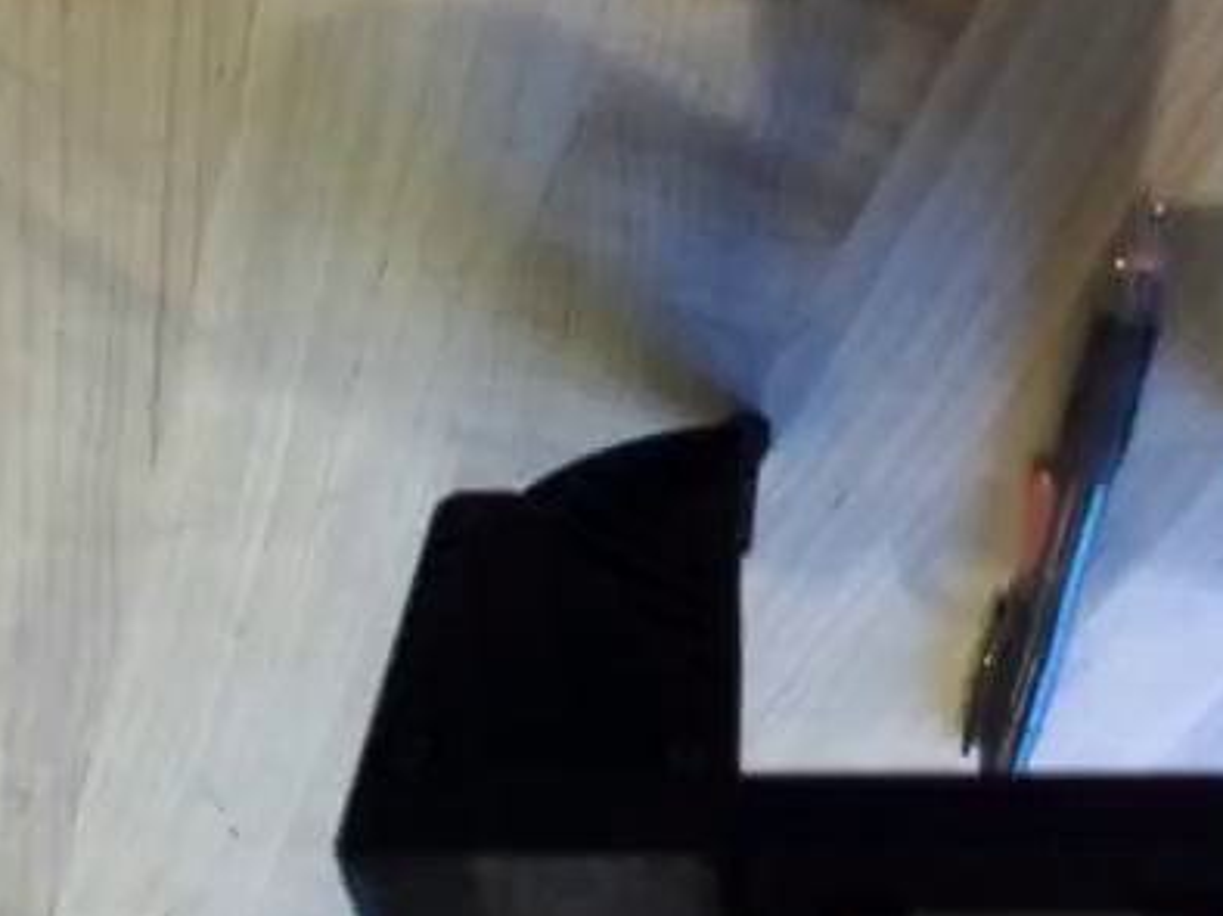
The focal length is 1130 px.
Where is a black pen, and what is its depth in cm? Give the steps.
Position in the image: (1019, 656)
Opposite edges: (1035, 476), (1106, 498)
Apparent size = √((1106 - 1035)² + (498 - 476)²) = 74 px
Actual size ≈ 1.4 cm
Distance from the camera = focal length × actual size / apparent size = 1130 × 1.4 / 74 = 21.4 cm
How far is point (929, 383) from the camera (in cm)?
20.0
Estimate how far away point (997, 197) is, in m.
0.180
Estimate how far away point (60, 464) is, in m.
0.200
